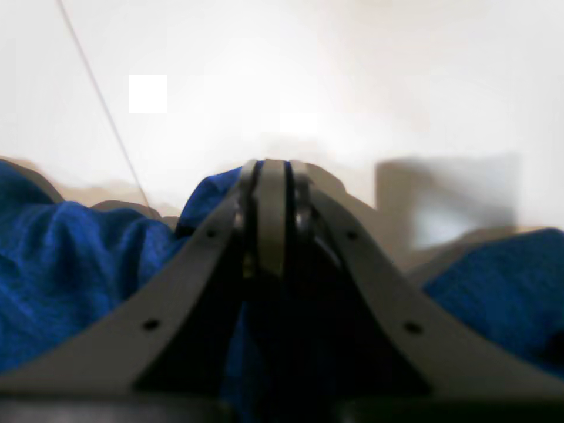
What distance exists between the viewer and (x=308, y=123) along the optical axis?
0.377 ft

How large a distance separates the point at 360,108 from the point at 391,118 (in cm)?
1.1

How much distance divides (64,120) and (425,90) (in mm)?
147

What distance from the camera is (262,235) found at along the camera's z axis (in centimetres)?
9.5

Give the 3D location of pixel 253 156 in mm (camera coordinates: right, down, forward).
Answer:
(-11, -21, 123)

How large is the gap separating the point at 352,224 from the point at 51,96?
0.141m

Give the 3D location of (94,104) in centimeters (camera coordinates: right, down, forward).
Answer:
(-7.9, -4.5, 13.5)

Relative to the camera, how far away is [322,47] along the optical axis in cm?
10.9

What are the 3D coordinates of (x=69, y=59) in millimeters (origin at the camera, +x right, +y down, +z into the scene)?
(-89, -63, 133)

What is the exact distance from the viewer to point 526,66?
9.7cm

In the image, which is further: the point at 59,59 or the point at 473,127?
the point at 59,59

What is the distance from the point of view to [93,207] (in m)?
0.149

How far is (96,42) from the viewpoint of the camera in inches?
5.07

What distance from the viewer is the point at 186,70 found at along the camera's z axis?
121 mm

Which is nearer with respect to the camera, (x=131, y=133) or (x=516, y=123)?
(x=516, y=123)

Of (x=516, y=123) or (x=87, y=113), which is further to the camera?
(x=87, y=113)

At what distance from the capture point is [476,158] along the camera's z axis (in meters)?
0.105

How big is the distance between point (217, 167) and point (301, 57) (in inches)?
2.02

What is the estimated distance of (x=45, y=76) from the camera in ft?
0.454

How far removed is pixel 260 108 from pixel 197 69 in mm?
28

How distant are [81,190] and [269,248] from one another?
0.346 feet
